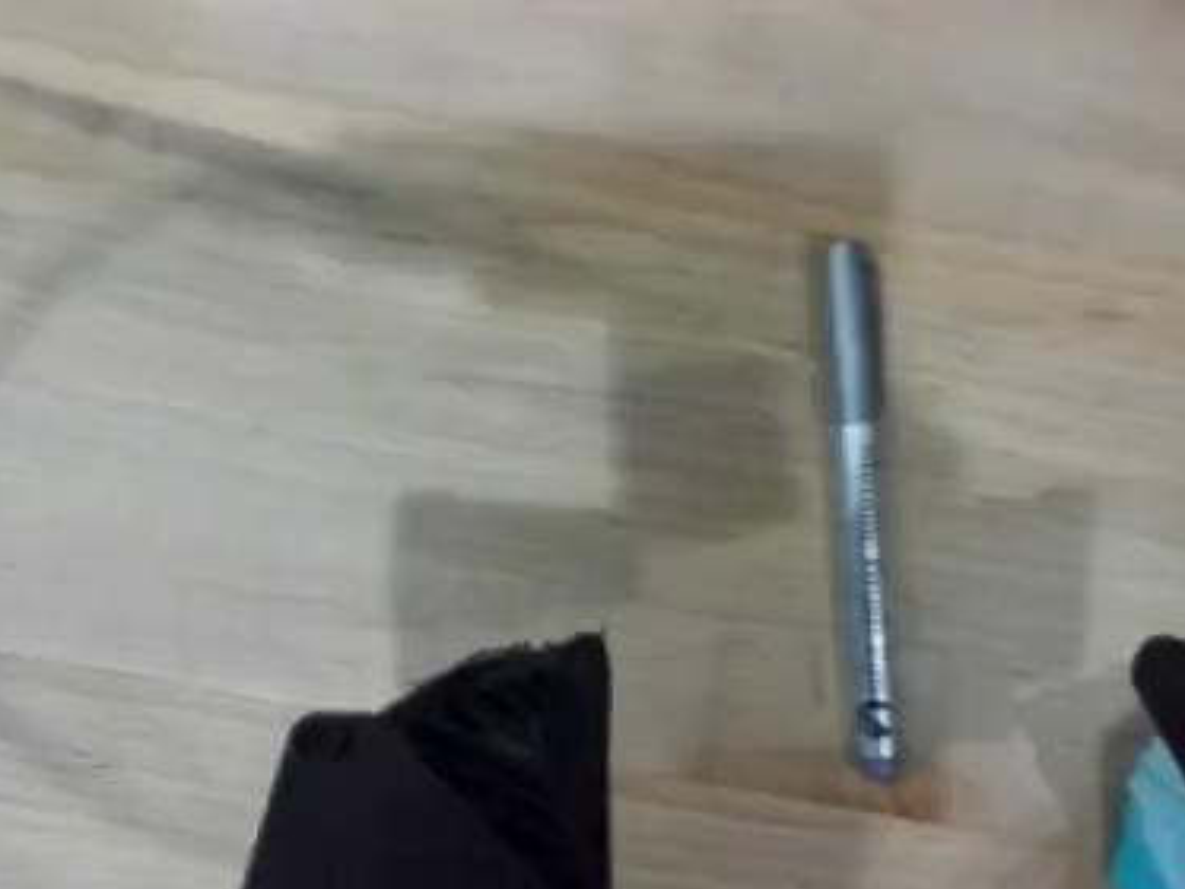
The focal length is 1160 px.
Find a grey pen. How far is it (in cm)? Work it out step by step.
Location: (856, 395)
Edges: (845, 239), (870, 778)
Size in the image = sqrt((870 - 845)**2 + (778 - 239)**2) = 540 px
Actual size ~ 14.1 cm
Depth = focal length * actual size / size in the image = 1160 * 14.1 / 540 = 30.3 cm
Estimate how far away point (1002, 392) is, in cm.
30.5
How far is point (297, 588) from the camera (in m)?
0.30
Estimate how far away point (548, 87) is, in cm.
28.2
